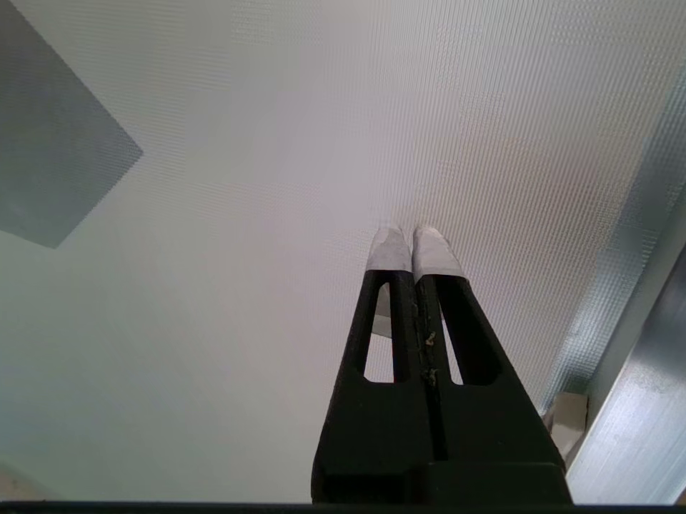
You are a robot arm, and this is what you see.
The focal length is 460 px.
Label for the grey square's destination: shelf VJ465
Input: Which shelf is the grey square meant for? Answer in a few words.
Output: Shelf VJ465
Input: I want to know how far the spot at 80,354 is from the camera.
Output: 0.294m
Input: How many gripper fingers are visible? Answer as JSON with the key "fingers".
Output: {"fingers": 2}
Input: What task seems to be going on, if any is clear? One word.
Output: Unclear
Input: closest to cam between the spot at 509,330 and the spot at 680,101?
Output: the spot at 680,101
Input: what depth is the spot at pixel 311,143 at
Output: 0.180m
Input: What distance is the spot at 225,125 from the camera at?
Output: 0.190m
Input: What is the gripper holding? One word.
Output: Nothing
